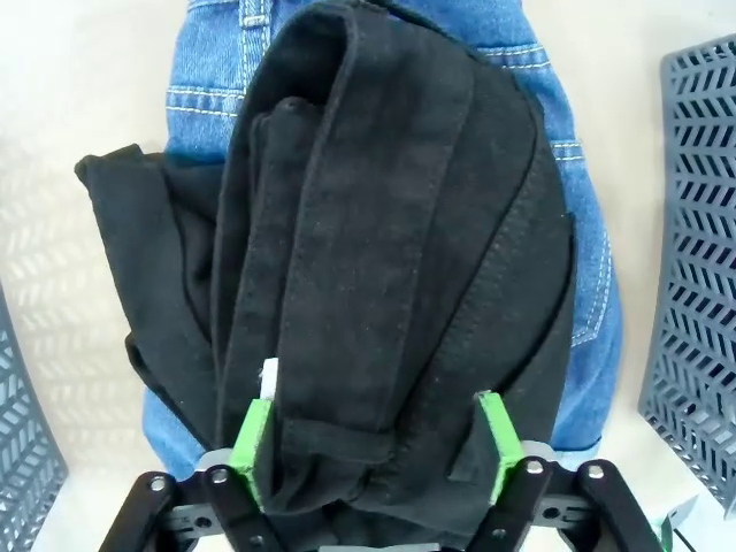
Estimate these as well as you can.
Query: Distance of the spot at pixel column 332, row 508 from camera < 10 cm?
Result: nope
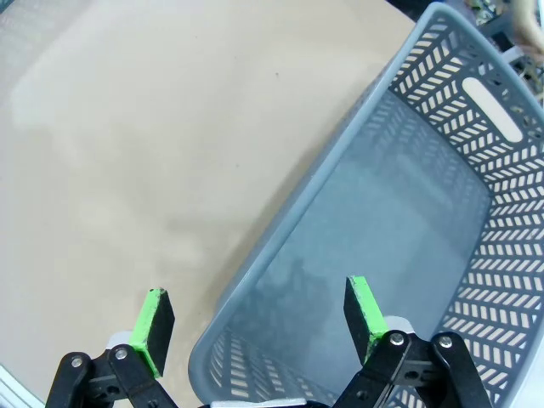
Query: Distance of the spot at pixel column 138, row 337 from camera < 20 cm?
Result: yep
